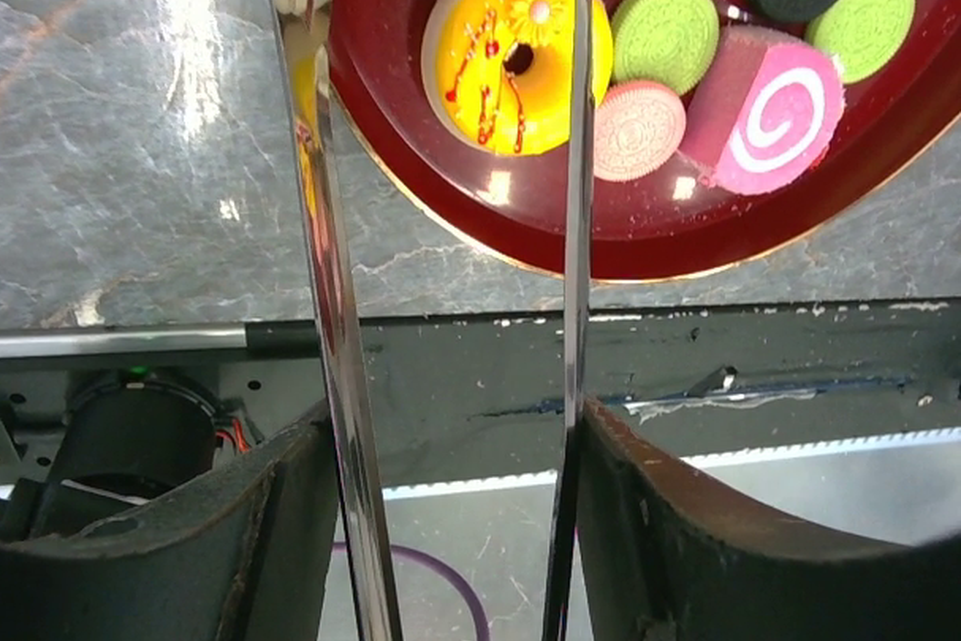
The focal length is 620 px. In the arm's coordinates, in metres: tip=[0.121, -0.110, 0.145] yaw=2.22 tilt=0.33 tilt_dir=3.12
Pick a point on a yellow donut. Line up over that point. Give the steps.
Yellow donut: at (497, 40)
Spot straight below the gripper: (388, 188)
Offset right in the picture ≈ 0.036 m
Offset up in the picture ≈ 0.063 m
Picture right, in the arm's axes = (cos(yaw), sin(yaw)) = (cos(2.22), sin(2.22)) = (-0.605, 0.797)
Picture up, in the arm's axes = (-sin(yaw), cos(yaw)) = (-0.797, -0.605)
Move = offset right * picture right + offset up * picture up = 0.036 * (-0.605, 0.797) + 0.063 * (-0.797, -0.605) = (-0.072, -0.009) m
New position = tip + move = (0.121, -0.110) + (-0.072, -0.009) = (0.049, -0.119) m
Length of the move = sqrt((-0.072)^2 + (-0.009)^2) = 0.073 m
Lined up before the move (within 0.02 m)? 0.073 >= 0.02, so no
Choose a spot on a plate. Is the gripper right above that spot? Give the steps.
Plate: at (664, 228)
Spot straight below the gripper: (388, 188)
Offset right in the picture ≈ 0.130 m
Offset up in the picture ≈ -0.029 m
Picture right, in the arm's axes = (cos(yaw), sin(yaw)) = (cos(2.22), sin(2.22)) = (-0.605, 0.797)
Picture up, in the arm's axes = (-sin(yaw), cos(yaw)) = (-0.797, -0.605)
Move = offset right * picture right + offset up * picture up = 0.130 * (-0.605, 0.797) + (-0.029) * (-0.797, -0.605) = (-0.056, 0.121) m
New position = tip + move = (0.121, -0.110) + (-0.056, 0.121) = (0.065, 0.011) m
Length of the move = sqrt((-0.056)^2 + 0.121^2) = 0.133 m
Lined up (within 0.02 m)? 0.133 >= 0.02, so no
